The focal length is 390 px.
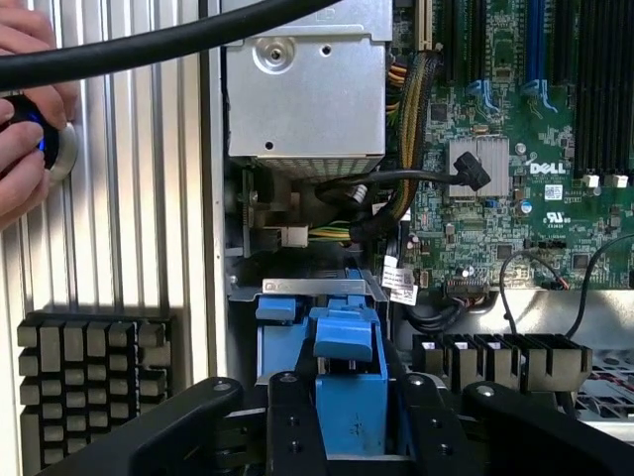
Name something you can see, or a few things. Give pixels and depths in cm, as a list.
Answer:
- power supply [306, 84]: 15.2 cm

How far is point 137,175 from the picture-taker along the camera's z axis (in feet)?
1.08

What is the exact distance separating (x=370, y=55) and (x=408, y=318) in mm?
207

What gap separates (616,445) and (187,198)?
0.31 metres

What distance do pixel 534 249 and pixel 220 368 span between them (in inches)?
10.08

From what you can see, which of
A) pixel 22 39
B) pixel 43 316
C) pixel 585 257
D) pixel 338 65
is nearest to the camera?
pixel 338 65

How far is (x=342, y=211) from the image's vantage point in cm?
29.8

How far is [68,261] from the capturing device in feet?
1.10

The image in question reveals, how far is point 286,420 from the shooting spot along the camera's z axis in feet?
0.28

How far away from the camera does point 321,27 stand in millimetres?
148

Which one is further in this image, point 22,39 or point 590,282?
point 590,282

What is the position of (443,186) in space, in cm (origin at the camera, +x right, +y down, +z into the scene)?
(9.7, -4.3, 30.0)

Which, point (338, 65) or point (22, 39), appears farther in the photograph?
point (22, 39)

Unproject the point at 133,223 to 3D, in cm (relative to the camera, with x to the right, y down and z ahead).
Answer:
(-15.7, -1.6, 33.2)

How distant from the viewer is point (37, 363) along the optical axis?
1.014ft

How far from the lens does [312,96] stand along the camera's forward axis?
152 mm

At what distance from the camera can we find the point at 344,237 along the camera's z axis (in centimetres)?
23.5

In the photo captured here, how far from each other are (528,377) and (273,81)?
21.8cm
